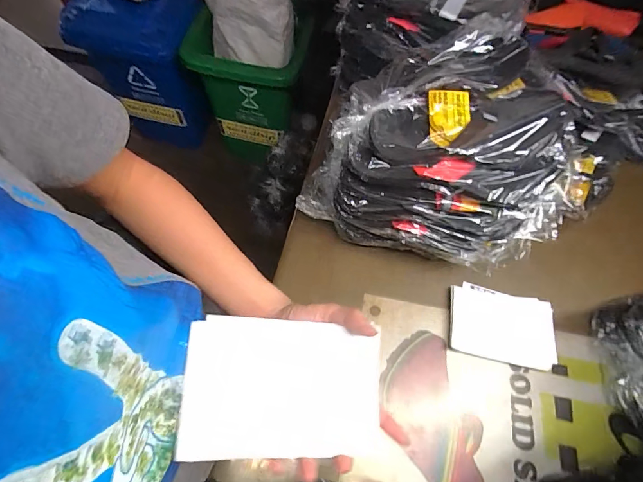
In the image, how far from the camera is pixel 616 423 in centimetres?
54.3

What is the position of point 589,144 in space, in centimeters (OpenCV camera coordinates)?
(49.4, -17.7, 66.8)

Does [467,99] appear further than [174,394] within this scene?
Yes

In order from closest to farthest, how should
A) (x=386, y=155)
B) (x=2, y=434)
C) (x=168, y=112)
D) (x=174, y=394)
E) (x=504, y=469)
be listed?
(x=2, y=434), (x=174, y=394), (x=386, y=155), (x=504, y=469), (x=168, y=112)

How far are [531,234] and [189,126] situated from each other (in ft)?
4.409

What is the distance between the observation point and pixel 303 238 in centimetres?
76.0

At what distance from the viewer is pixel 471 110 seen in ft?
1.526

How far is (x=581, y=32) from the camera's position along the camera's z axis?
30.88 inches

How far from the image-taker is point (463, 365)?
0.570m

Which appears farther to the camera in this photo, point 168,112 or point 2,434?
point 168,112

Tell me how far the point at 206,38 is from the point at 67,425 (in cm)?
122.8

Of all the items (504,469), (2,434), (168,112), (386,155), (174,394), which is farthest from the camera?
(168,112)

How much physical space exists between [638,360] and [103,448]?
26.58 inches

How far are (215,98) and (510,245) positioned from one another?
1116mm

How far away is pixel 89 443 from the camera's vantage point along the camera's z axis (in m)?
0.192

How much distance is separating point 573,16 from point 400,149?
91.8cm

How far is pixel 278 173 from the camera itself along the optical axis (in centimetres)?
125.4

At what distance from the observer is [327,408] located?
298mm

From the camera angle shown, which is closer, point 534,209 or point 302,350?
point 302,350

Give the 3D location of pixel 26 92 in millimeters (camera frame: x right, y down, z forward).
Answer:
(-174, -88, 214)

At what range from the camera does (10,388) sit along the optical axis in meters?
0.147

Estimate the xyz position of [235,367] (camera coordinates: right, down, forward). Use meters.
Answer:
(-0.073, 0.108, 0.308)

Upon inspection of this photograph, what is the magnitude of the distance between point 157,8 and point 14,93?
3.865 feet
